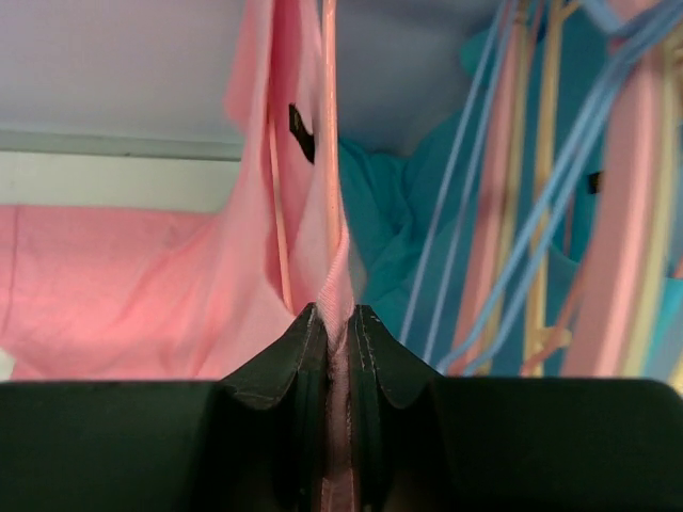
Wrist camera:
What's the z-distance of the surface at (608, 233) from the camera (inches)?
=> 5.9 in
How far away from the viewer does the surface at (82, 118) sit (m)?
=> 0.511 m
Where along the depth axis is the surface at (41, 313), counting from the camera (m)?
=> 0.445 m
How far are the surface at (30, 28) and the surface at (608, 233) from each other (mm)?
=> 495 mm
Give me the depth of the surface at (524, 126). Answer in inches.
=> 11.0 in
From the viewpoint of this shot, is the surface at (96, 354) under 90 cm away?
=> yes
